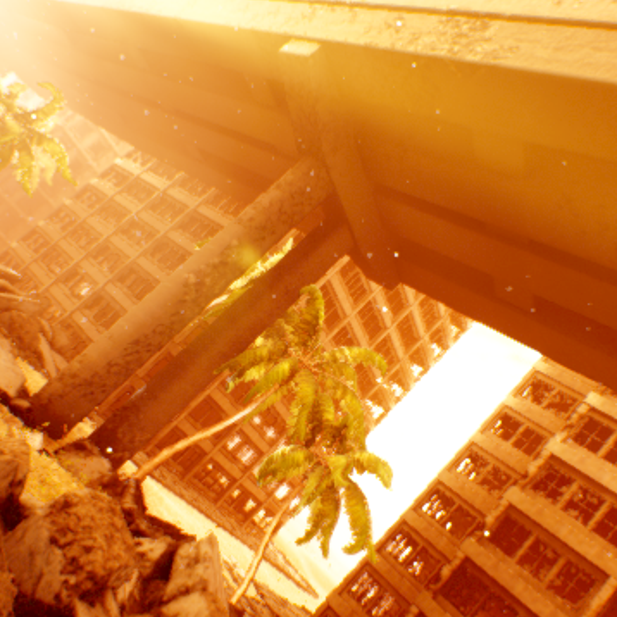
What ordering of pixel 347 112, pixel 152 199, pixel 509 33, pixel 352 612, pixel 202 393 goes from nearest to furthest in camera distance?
1. pixel 509 33
2. pixel 347 112
3. pixel 352 612
4. pixel 202 393
5. pixel 152 199

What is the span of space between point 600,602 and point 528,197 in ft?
51.2

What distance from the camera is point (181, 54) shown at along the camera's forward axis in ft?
88.7

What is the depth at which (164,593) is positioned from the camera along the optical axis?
10548mm

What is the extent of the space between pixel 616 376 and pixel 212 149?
24.4 meters

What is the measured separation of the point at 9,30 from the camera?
49886mm

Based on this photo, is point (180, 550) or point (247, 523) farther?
point (247, 523)

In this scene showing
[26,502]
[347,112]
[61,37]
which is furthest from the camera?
[61,37]

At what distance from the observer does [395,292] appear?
49.9 m

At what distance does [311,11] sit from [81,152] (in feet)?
162

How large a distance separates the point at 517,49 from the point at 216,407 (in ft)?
101

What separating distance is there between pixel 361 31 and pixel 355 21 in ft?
2.20

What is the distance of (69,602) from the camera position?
19.6ft

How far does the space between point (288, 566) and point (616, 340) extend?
41.5 m

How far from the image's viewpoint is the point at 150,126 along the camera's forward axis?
39.0 m

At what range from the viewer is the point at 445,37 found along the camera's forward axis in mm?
15506

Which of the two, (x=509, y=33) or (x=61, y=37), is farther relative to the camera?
(x=61, y=37)

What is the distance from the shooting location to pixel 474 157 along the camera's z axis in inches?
676

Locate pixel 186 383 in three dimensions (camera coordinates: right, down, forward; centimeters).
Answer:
(-462, 292, 2078)

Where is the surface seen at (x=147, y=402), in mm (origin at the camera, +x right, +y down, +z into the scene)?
(-5963, 3539, 20188)

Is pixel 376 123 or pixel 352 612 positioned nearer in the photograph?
pixel 376 123

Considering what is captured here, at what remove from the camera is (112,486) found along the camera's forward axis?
1624 cm

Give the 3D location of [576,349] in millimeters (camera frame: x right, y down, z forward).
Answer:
(9558, 1515, 19574)
